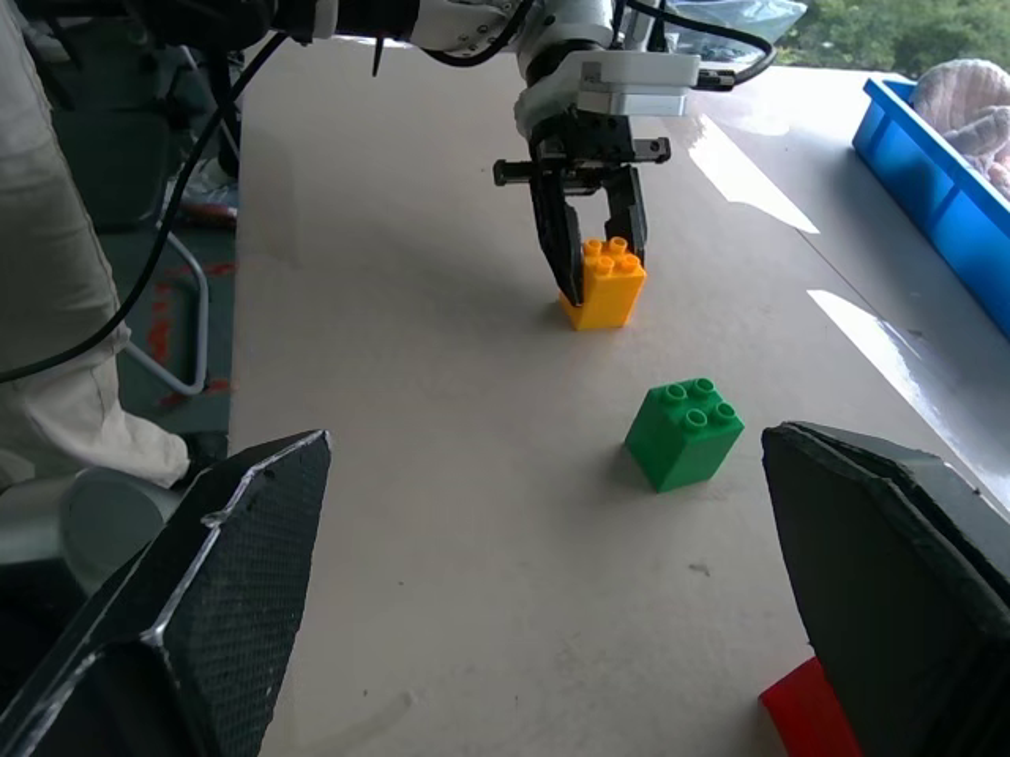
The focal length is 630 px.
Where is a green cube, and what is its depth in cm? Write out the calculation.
Position in the image: (682, 432)
Endpoints: (637, 462), (726, 402)
Size in pixels = √((726 − 637)² + (462 − 402)²) = 107 px
Actual size ≈ 4.5 cm
Depth = focal length × actual size / size in pixels = 630 × 4.5 / 107 = 26.5 cm
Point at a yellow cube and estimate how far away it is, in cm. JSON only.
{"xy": [605, 283], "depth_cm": 30.6}
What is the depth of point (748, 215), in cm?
44.0
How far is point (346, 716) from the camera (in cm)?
18.8
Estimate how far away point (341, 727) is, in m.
0.19
